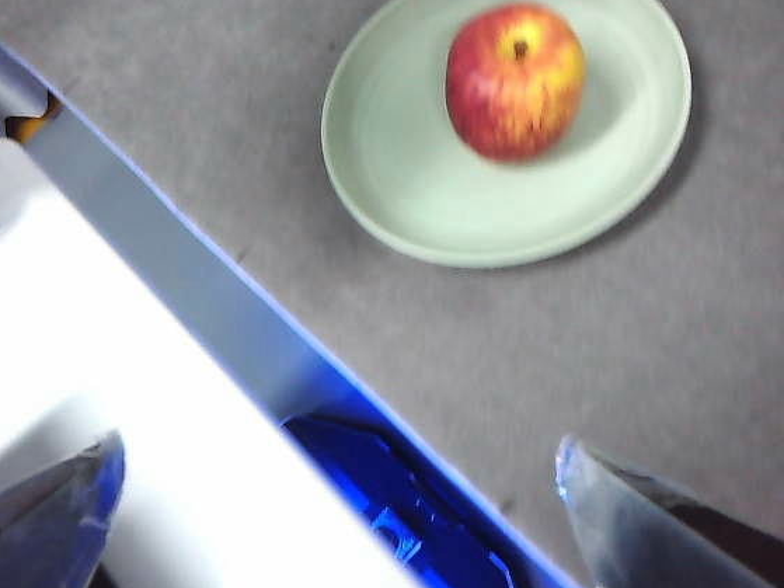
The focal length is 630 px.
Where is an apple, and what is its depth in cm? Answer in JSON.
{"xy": [516, 80], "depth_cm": 30.5}
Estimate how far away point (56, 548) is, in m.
0.102
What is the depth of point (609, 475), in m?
0.113
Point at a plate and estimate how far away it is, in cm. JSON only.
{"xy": [420, 194], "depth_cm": 37.5}
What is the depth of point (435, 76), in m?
0.395
